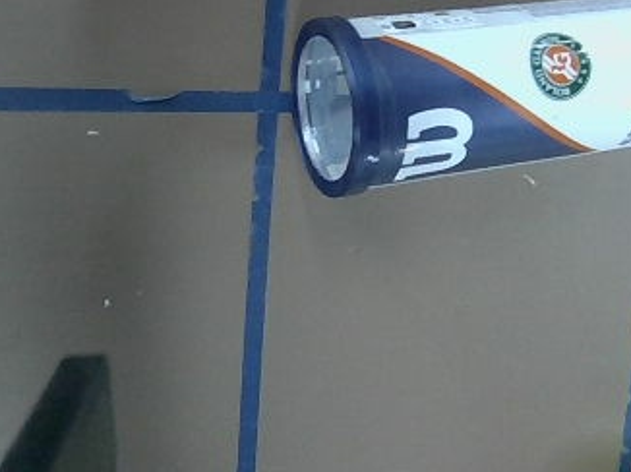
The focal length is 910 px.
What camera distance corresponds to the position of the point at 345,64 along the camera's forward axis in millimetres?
351

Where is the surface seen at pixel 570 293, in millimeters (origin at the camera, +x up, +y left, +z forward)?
(-31, -141, 507)

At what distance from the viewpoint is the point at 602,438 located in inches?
21.50

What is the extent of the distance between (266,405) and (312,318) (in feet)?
0.160

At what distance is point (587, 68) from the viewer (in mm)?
383

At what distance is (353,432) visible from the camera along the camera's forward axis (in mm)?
480

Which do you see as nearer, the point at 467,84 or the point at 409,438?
the point at 467,84

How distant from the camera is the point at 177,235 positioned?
0.414 metres

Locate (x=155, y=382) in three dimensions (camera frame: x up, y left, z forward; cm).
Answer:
(-6.8, 7.5, 43.1)

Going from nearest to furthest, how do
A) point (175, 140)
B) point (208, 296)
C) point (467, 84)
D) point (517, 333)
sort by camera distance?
point (467, 84)
point (175, 140)
point (208, 296)
point (517, 333)

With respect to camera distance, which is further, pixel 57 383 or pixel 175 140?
pixel 175 140

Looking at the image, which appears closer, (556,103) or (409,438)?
(556,103)

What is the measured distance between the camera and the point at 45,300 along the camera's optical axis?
0.401m

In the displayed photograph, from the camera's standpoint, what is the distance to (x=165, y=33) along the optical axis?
0.386 metres

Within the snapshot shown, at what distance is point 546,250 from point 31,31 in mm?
288

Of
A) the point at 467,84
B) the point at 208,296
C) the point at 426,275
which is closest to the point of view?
the point at 467,84

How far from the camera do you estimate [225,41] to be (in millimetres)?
396

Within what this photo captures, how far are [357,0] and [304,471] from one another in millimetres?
238

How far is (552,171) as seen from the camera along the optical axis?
18.90 inches

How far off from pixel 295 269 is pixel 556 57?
0.518 ft

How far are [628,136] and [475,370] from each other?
15.8 centimetres

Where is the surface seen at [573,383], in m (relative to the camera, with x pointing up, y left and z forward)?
(-0.084, -0.147, 0.526)

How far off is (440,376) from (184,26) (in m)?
0.230
